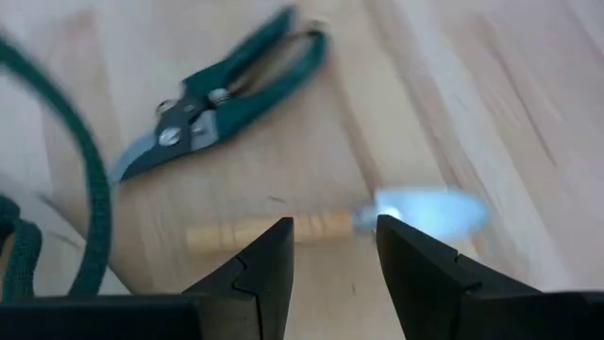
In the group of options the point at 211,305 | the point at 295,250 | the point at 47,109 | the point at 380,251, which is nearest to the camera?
the point at 211,305

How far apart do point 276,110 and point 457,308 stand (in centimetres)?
16.1

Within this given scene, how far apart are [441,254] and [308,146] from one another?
0.420ft

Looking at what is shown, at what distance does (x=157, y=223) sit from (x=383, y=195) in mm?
136

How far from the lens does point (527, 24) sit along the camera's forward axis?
21.3 cm

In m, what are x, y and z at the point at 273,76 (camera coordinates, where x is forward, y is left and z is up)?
(0.201, 0.021, 0.064)

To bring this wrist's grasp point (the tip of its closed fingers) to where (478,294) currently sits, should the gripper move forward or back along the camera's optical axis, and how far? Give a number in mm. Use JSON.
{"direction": "back", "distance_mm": 54}

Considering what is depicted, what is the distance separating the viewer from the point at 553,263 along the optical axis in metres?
0.176

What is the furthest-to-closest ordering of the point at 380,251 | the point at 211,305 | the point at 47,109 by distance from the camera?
the point at 47,109, the point at 380,251, the point at 211,305

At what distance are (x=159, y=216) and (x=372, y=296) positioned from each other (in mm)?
133

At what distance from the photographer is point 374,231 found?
179 millimetres

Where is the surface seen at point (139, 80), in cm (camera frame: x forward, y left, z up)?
(20.4, 11.1, 6.2)

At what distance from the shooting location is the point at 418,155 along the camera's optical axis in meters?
0.191

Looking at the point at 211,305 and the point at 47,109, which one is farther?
the point at 47,109

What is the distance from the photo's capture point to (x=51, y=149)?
0.193m

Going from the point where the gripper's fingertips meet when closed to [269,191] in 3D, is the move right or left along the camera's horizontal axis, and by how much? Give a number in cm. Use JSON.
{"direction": "left", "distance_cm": 3.1}

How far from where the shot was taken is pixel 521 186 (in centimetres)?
18.6

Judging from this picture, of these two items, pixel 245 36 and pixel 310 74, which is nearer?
pixel 310 74

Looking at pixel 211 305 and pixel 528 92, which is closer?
pixel 211 305

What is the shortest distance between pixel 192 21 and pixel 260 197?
0.136 meters

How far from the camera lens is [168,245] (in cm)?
17.9

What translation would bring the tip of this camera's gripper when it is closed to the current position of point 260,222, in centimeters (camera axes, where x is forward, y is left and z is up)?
(6.0, 3.4, -0.8)

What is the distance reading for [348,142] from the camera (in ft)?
0.633

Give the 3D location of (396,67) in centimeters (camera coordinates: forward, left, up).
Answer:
(20.5, -6.2, 7.1)

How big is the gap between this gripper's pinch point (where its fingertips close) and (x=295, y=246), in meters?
0.074

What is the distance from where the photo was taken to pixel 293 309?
171 mm

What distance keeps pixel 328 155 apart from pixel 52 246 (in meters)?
0.174
